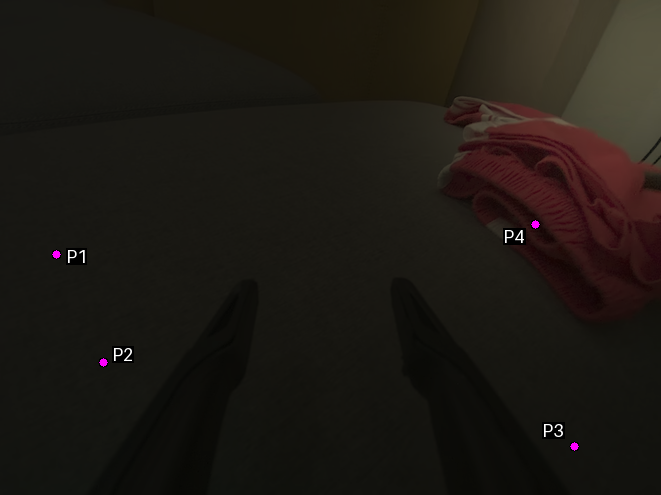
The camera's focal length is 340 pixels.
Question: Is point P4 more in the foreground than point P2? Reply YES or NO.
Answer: NO

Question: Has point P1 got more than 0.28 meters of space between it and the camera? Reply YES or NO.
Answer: NO

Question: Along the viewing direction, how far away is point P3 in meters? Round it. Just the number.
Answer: 0.12

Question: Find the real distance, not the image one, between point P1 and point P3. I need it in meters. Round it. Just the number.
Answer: 0.21

